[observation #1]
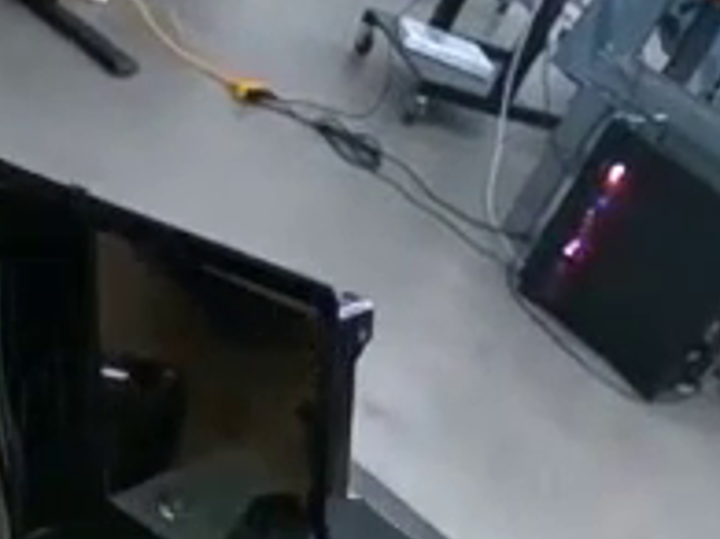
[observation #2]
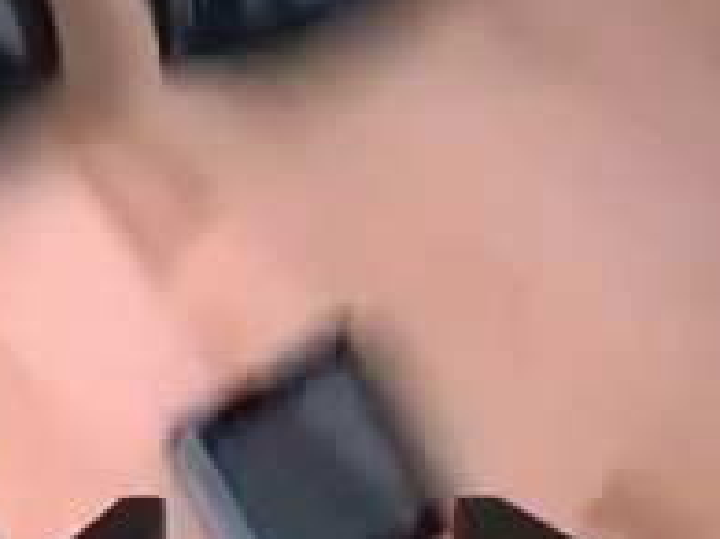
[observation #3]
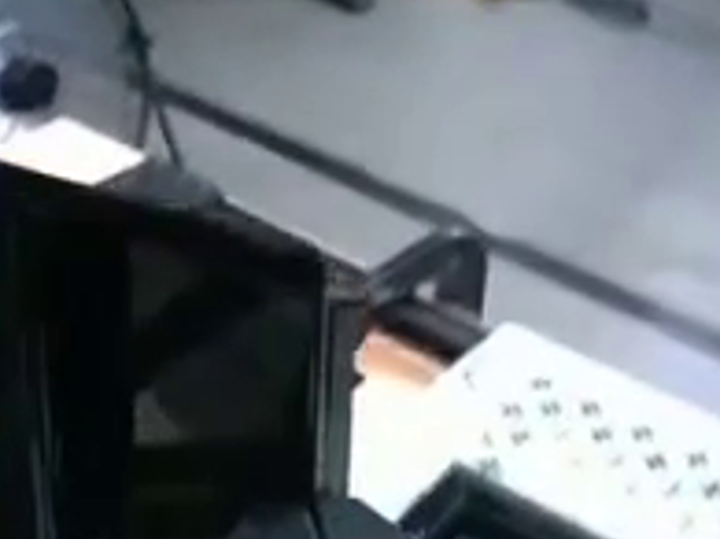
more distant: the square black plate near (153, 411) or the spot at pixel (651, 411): spot at pixel (651, 411)
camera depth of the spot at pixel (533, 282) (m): 2.2
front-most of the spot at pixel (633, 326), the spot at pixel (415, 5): spot at pixel (633, 326)
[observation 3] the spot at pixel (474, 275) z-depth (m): 0.7
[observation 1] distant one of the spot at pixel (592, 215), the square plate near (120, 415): spot at pixel (592, 215)
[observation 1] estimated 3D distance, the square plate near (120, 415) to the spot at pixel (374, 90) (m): 3.7
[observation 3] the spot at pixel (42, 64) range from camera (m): 2.0
